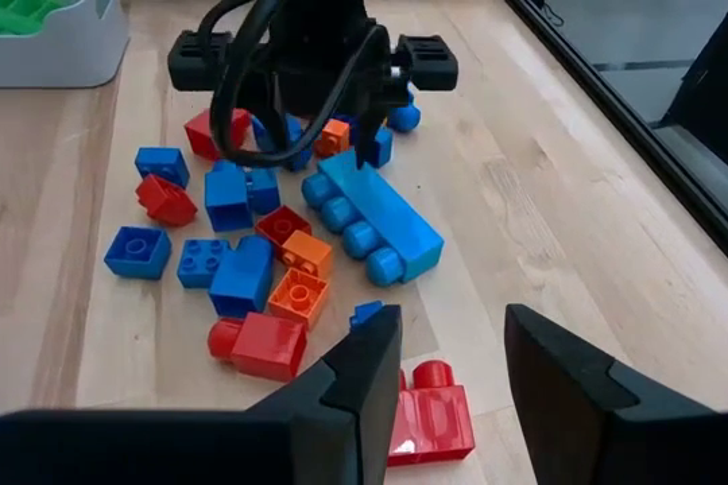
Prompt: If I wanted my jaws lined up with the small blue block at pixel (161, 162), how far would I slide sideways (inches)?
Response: Left by 8.5 in.

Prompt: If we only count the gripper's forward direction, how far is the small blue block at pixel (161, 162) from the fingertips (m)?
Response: ~0.261 m.

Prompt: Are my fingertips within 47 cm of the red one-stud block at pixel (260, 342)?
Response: Yes.

